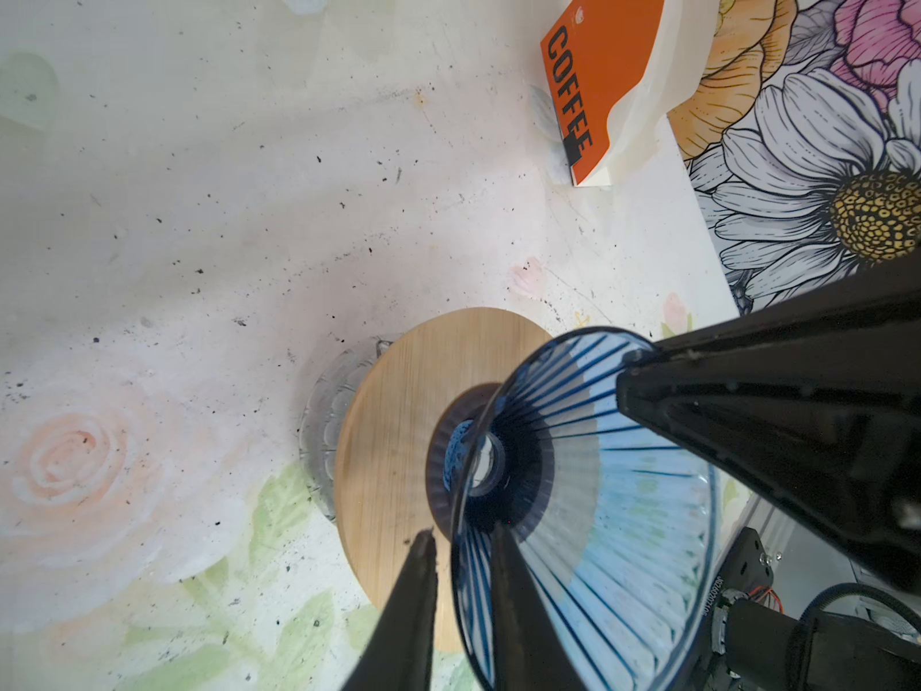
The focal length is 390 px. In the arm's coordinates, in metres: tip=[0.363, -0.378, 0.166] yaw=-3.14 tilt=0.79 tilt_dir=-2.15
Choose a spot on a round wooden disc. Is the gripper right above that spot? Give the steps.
Round wooden disc: pixel (468, 346)
Where the gripper would land: (461, 557)
Error right in the picture ≈ 0.028 m
Error up in the picture ≈ 0.055 m
Picture right, in the arm's axes = (cos(yaw), sin(yaw)) = (cos(-3.14), sin(-3.14)) = (-1.000, -0.002)
Picture up, in the arm's axes = (-sin(yaw), cos(yaw)) = (0.002, -1.000)
Move = error right × picture right + error up × picture up = 0.028 × (-1.000, -0.002) + 0.055 × (0.002, -1.000) = (-0.028, -0.055) m
Target = tip + move = (0.363, -0.378) + (-0.028, -0.055) = (0.335, -0.433) m
Length of the move = √((-0.028)² + (-0.055)²) = 0.062 m
Lined up (within 0.02 m)? 0.062 ≥ 0.02, so no
